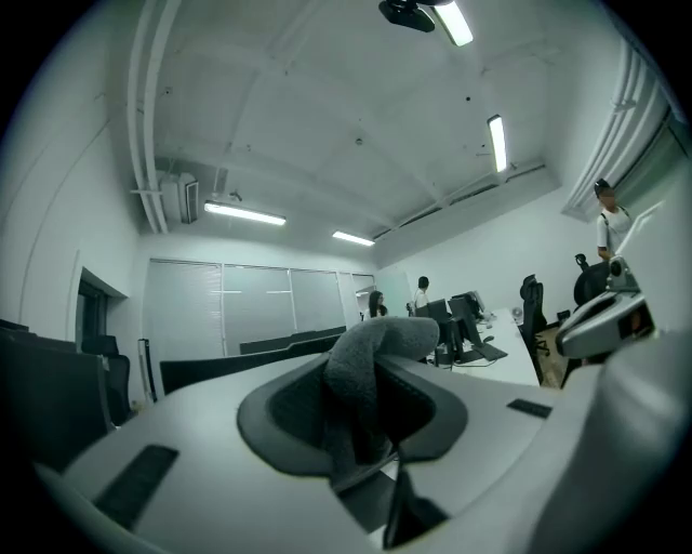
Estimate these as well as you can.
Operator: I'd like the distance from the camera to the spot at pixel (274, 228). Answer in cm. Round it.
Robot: 309 cm from the camera.
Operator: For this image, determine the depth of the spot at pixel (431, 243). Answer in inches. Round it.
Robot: It's roughly 152 in from the lens.
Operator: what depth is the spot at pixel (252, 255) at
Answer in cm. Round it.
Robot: It's about 265 cm away.
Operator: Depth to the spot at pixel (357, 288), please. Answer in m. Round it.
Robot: Depth: 4.19 m.
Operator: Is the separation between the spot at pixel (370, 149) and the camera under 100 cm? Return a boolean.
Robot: False
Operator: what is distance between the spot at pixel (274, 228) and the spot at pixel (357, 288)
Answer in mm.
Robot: 2427 mm or so.
